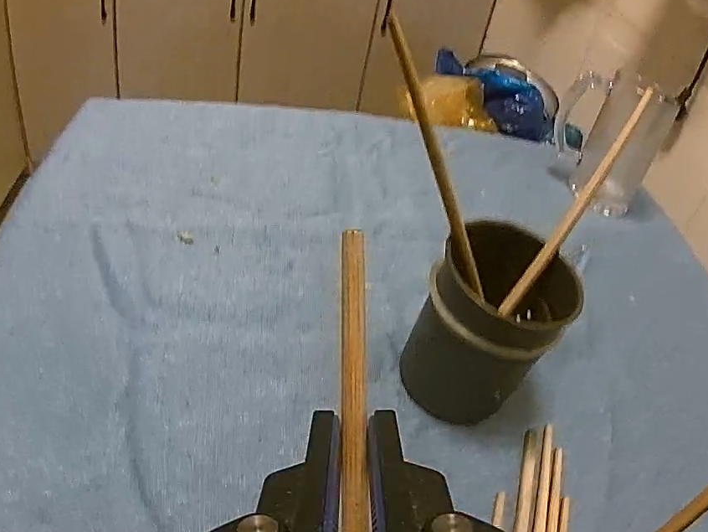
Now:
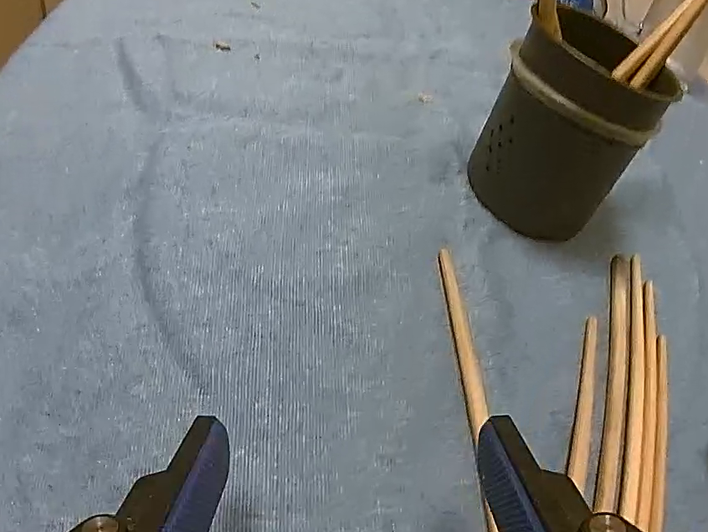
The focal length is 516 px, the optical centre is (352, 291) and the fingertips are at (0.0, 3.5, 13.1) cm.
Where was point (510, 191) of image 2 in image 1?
[432, 392]
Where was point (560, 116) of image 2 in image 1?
[465, 343]
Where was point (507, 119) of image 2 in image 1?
[427, 336]
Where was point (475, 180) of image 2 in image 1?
[406, 377]
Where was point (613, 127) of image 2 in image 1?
[508, 351]
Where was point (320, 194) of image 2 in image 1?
[274, 403]
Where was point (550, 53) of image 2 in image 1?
[456, 291]
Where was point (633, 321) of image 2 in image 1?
[540, 488]
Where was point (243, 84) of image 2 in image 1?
[206, 283]
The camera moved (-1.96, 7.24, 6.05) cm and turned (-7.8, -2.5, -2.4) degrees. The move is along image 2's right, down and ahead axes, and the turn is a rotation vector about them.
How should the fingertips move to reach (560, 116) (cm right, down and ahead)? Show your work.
Same point in image 1: (465, 343)
Lens distortion: too large to triangulate
Estimated depth ≈ 20.4 cm
Right of the camera ≈ 9.1 cm
Down from the camera ≈ -7.7 cm
Offset = (right, down, depth) - fingertips = (9.1, -7.7, 20.4) - (0.0, 3.5, 13.1) = (9.1, -11.2, 7.3) cm
Between the fingers? no
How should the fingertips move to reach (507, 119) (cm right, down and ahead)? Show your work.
Same point in image 1: (427, 336)
Lens distortion: too large to triangulate
Estimated depth ≈ 22.8 cm
Right of the camera ≈ 7.4 cm
Down from the camera ≈ -8.2 cm
Offset = (right, down, depth) - fingertips = (7.4, -8.2, 22.8) - (0.0, 3.5, 13.1) = (7.4, -11.7, 9.7) cm
Between the fingers? no
